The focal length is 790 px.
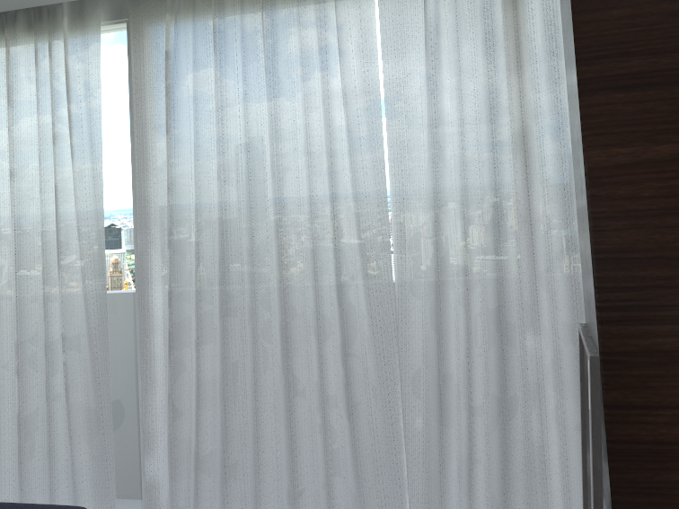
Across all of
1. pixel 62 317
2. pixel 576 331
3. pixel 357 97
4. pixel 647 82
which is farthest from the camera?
pixel 62 317

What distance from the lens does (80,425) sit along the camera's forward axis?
3549 millimetres

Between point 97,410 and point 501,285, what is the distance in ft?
6.04

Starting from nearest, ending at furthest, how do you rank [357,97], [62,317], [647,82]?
[647,82] → [357,97] → [62,317]

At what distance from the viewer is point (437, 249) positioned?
303cm

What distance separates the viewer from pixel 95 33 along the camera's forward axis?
3516mm

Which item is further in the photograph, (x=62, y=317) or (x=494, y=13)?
(x=62, y=317)

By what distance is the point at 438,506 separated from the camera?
3.09 meters

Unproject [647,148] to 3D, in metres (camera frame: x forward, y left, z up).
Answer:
(1.31, -0.51, 0.18)

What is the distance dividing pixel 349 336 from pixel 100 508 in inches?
54.8

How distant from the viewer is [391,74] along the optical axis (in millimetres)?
3115

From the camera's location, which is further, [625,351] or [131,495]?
[131,495]

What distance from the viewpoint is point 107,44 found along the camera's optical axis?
3606mm

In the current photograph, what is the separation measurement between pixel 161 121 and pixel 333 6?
897mm

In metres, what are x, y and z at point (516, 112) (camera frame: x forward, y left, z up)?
(3.00, -0.68, 0.54)

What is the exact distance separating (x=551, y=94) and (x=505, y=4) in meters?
0.41

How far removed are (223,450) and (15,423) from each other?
108 cm

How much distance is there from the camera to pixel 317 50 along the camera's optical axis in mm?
3205

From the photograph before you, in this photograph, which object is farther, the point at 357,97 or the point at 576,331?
the point at 357,97

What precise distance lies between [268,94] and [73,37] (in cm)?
105

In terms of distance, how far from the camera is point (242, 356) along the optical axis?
332 centimetres

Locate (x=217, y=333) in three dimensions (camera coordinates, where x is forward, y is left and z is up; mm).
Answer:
(3361, 512, -329)

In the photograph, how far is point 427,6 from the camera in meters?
3.02
